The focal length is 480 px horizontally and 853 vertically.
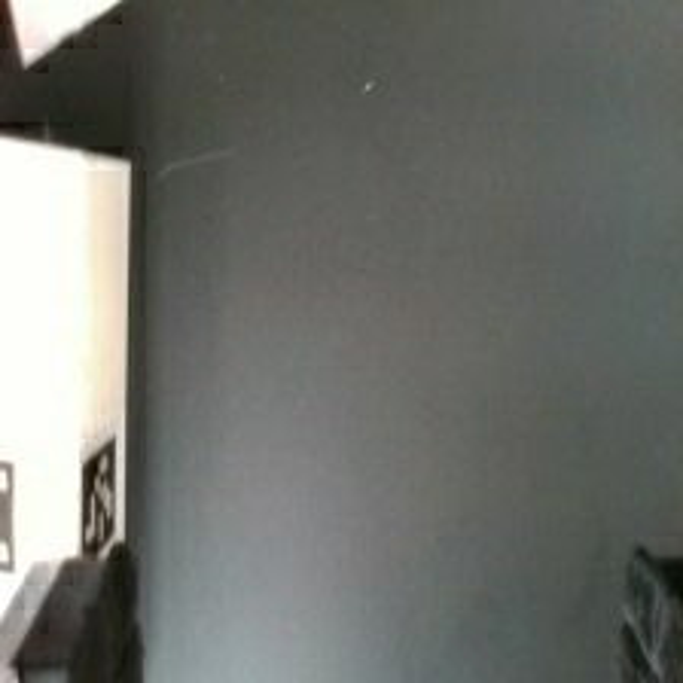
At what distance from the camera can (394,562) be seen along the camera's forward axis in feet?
0.56

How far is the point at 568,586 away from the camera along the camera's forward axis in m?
0.17

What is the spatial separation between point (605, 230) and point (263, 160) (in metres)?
0.11

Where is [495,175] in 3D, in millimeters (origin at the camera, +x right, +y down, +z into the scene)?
(49, -30, 158)

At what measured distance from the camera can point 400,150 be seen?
0.521 ft

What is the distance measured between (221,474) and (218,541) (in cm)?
1.4

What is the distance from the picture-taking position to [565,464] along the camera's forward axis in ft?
0.54

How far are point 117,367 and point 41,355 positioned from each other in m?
0.03

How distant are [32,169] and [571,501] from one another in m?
0.18

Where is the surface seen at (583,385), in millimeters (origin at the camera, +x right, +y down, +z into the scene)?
(79, 9, 161)

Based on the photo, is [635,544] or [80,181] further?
[635,544]

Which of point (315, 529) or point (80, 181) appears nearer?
point (80, 181)

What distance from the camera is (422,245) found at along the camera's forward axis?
0.527 ft

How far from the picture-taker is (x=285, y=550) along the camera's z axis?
0.17 meters

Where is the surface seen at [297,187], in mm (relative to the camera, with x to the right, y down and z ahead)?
(-16, -28, 161)

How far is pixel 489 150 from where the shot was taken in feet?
0.52

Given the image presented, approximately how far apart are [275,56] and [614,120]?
11.0 centimetres

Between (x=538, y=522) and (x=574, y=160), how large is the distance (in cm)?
6.9

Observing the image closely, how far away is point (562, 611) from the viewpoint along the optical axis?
167 millimetres

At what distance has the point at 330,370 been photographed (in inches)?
6.51

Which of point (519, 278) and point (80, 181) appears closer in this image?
point (80, 181)
